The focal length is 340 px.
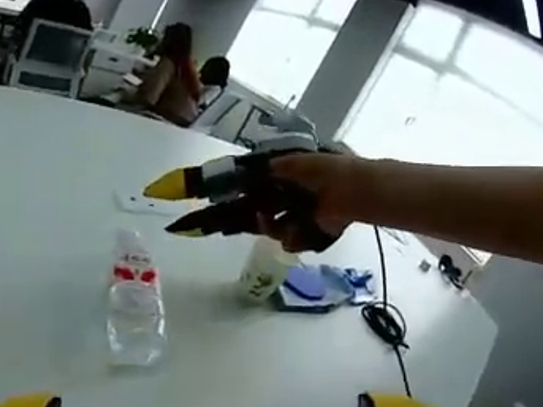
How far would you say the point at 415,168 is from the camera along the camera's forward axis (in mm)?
289

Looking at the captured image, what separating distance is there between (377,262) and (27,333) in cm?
98.7

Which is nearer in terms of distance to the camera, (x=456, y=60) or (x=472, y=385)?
(x=472, y=385)

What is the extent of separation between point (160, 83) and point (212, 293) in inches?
71.20

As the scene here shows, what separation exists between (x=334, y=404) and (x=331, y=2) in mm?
4189

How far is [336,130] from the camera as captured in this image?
10.414 feet

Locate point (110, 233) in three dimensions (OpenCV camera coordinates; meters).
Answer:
(-0.224, 0.038, 0.426)

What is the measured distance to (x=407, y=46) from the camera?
2.79m

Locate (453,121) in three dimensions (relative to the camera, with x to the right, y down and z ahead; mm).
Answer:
(1538, -724, 2439)

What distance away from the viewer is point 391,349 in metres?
0.59

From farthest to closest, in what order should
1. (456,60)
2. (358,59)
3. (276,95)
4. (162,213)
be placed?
(276,95)
(358,59)
(456,60)
(162,213)

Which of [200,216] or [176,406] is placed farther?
[200,216]

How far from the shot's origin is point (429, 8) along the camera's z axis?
8.658 ft

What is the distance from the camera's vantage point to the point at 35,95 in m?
0.75

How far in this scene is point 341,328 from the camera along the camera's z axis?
54.9 centimetres

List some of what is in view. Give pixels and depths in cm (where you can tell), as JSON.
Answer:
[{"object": "dark cable", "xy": [383, 319]}, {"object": "pale cup", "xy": [266, 271], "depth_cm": 45.8}, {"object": "clear plastic water bottle", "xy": [136, 300]}]

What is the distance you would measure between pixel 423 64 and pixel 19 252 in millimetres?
3229

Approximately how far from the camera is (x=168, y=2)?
5.79 meters
